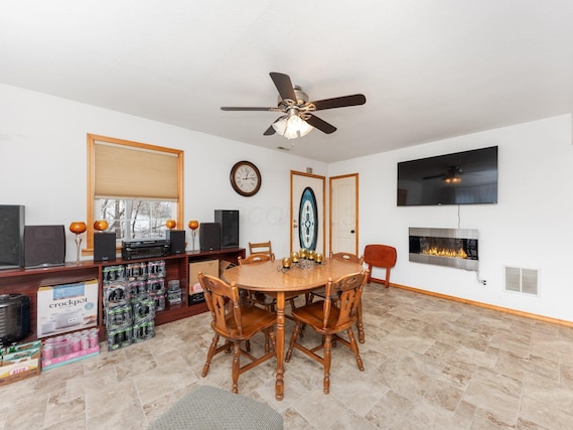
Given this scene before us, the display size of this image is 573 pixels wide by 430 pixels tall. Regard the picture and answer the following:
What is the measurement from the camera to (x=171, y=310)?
297 centimetres

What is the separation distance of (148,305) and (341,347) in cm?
204

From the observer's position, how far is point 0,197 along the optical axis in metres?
2.35

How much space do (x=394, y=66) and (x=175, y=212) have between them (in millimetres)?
3030

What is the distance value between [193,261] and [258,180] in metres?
1.67

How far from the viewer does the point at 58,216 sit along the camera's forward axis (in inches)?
103

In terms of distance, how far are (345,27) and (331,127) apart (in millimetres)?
911

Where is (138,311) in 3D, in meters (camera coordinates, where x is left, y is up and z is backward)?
(1.52, -1.00, -2.57)

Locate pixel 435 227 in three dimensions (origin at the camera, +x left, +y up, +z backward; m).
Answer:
(-2.38, -0.19, -3.82)

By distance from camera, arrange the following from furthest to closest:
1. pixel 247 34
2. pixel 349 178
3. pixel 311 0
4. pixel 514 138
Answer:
pixel 349 178
pixel 514 138
pixel 247 34
pixel 311 0

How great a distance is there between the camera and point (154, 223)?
330cm

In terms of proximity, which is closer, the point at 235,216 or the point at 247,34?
the point at 247,34

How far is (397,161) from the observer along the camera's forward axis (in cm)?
428

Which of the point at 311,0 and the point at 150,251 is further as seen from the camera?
the point at 150,251

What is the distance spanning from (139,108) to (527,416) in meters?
4.27

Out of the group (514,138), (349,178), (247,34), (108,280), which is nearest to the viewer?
(247,34)

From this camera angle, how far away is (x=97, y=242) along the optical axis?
8.30ft

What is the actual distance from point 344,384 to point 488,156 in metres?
3.38

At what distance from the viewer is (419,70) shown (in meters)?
1.98

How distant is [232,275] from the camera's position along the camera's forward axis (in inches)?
86.1

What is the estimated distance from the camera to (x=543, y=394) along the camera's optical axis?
5.60ft

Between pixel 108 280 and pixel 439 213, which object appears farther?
pixel 439 213

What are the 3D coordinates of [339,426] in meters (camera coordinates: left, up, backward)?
(-0.33, -1.30, -1.50)
